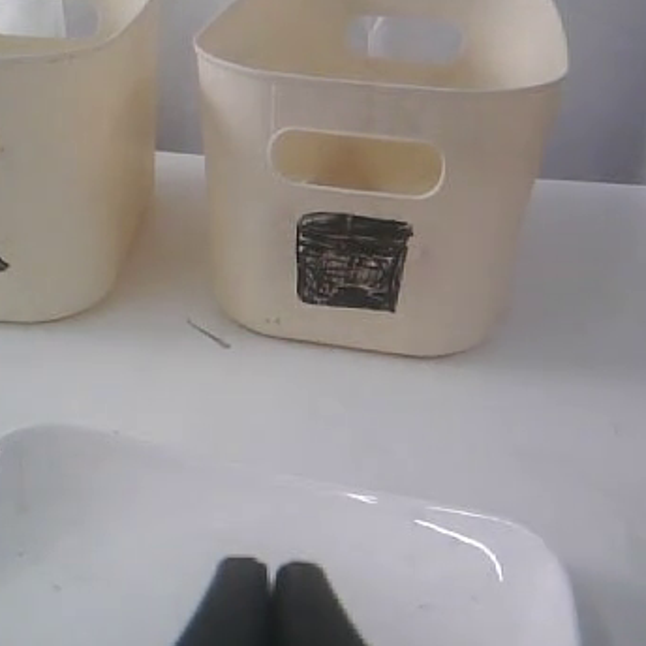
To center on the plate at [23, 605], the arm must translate left.
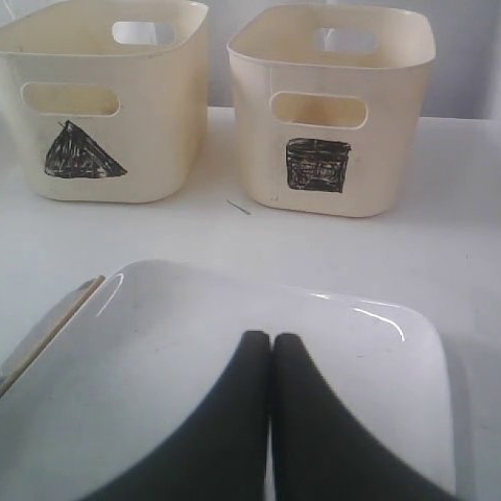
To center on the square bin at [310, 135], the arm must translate right.
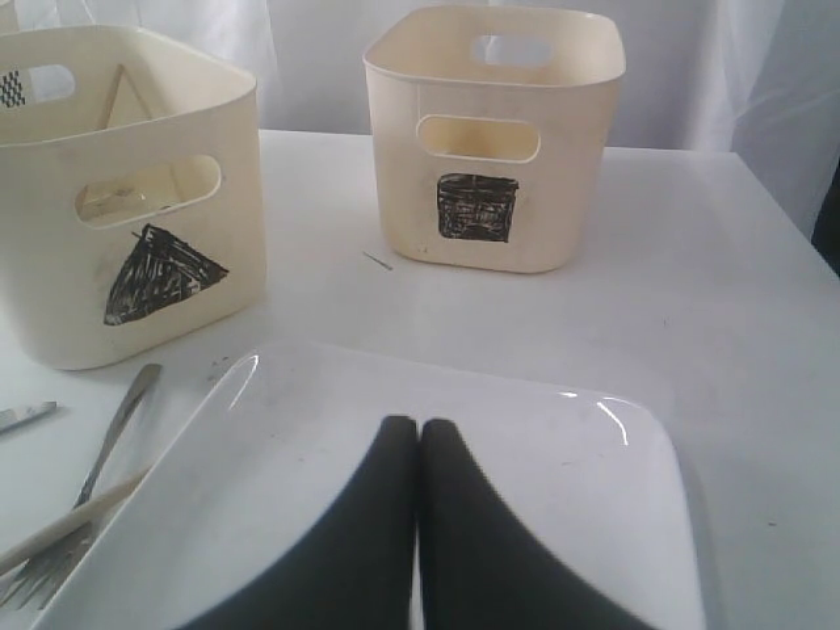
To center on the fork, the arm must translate left.
